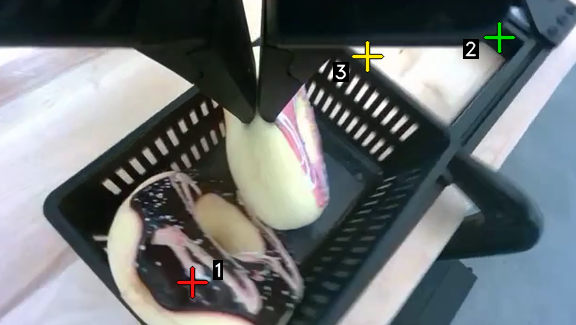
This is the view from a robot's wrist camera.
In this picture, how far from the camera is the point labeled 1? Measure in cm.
9.5
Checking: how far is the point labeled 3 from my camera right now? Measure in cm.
23.7
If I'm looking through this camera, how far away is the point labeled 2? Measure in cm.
25.5
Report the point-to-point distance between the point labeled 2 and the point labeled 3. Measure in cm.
12.0
